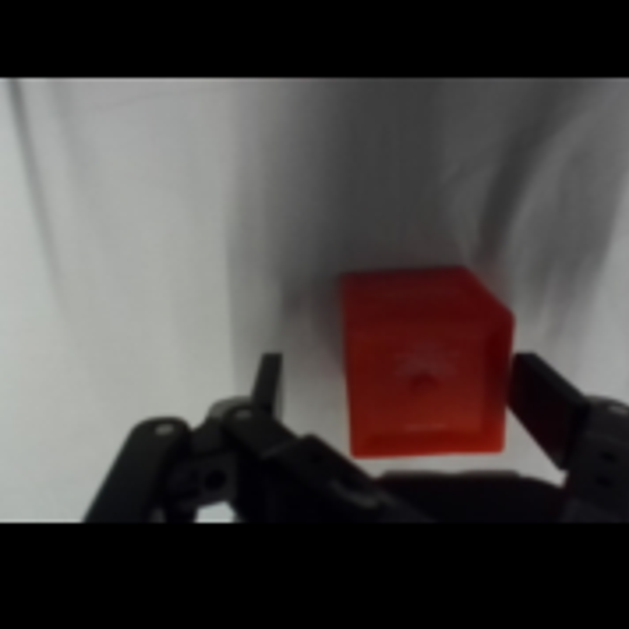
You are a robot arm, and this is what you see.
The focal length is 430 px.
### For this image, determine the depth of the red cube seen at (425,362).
around 14.7 centimetres

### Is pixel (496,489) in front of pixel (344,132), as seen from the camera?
yes

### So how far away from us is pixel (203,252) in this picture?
around 18.4 centimetres

